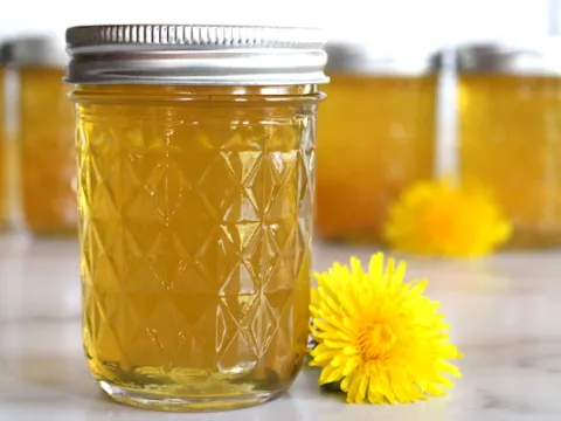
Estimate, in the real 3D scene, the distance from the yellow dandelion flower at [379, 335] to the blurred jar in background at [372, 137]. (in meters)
The yellow dandelion flower at [379, 335] and the blurred jar in background at [372, 137] sit about 0.311 m from each other.

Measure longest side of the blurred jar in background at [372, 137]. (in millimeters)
The object referred to as the blurred jar in background at [372, 137] is roughly 90 mm long.

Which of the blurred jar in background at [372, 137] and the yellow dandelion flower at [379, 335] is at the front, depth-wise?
Looking at the blurred jar in background at [372, 137] and the yellow dandelion flower at [379, 335], the camera sits closer to the yellow dandelion flower.

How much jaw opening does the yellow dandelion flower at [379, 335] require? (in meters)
The yellow dandelion flower at [379, 335] is roughly 0.039 m across.

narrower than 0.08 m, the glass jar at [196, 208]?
yes

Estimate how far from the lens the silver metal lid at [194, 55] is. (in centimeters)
Relative to the camera, the silver metal lid at [194, 55] sits at a depth of 38.2 cm.

